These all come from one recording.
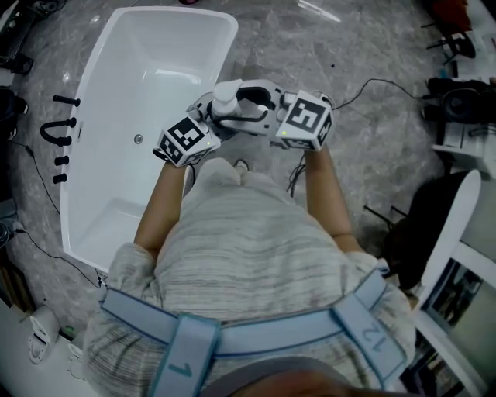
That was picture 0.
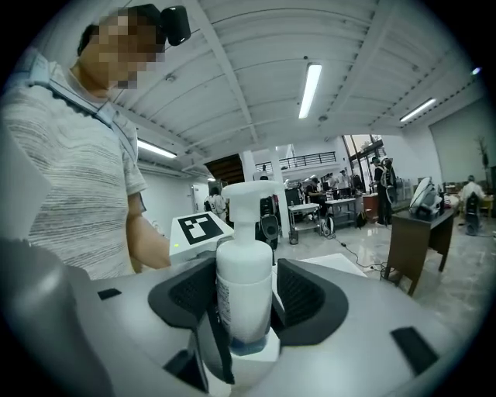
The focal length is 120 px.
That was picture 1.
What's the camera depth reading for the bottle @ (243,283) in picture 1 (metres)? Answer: 0.08 m
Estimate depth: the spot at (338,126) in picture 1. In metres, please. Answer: 2.49 m
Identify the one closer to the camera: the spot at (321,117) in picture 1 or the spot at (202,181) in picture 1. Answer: The spot at (321,117) in picture 1
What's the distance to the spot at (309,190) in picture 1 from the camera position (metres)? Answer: 3.22 m
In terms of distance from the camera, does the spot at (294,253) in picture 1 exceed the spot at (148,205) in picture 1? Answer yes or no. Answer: No
